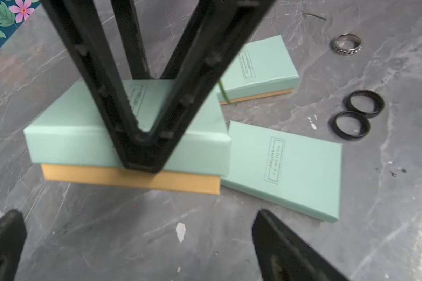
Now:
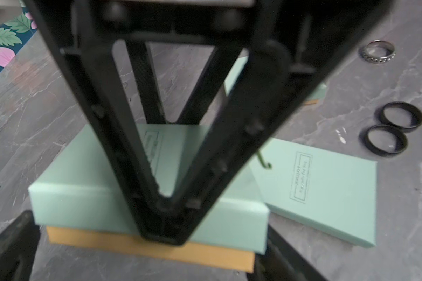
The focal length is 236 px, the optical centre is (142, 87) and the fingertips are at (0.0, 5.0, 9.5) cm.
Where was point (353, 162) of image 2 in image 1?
[322, 145]
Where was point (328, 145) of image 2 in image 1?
[300, 131]
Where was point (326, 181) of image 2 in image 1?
[298, 163]
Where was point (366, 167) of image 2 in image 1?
[333, 148]
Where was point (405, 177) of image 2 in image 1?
[367, 158]
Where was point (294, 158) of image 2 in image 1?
[269, 143]
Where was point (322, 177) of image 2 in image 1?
[294, 160]
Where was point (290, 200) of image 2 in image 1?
[265, 181]
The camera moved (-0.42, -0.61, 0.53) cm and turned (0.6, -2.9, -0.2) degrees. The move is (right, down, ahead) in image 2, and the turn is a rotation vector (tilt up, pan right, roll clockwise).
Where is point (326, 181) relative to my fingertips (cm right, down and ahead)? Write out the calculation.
In image 1: (298, 163)
Lens distortion: small, but non-square pixels can throw off triangulation
Depth by eye ≈ 17.5 cm
Right of the camera ≈ 13.7 cm
Down from the camera ≈ 6.5 cm
Offset = (right, down, depth) - fingertips = (13.7, 6.5, 17.5) - (0.0, 5.0, 9.5) = (13.7, 1.5, 8.0) cm
Is that point where the fingertips would close? no
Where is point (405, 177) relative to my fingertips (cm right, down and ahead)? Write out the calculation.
In image 1: (367, 158)
Lens distortion: small
With the camera's turn undone = (367, 158) rotated by (-0.6, 2.9, 0.2) degrees = (392, 165)
Disparity in x = 392 - 405 = -13 px
Pixels from centre = 392 - 142 = 250 px
Depth = (focal length * move right - pixels from centre * move ahead) / disparity = (236 * (-0.42) - 250 * 0.53) / (-13) = (-99.12 - 132.5) / (-13) = -231.62 / (-13) = 17.8 cm
Right of the camera ≈ 19.8 cm
Down from the camera ≈ 6.3 cm
Offset = (right, down, depth) - fingertips = (19.8, 6.3, 17.8) - (0.0, 5.0, 9.5) = (19.8, 1.3, 8.3) cm
Is that point where the fingertips would close? no
